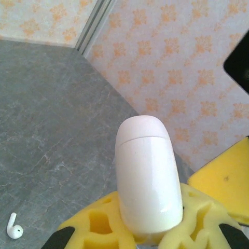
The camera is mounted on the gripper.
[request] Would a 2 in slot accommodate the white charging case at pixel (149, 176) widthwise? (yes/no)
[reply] yes
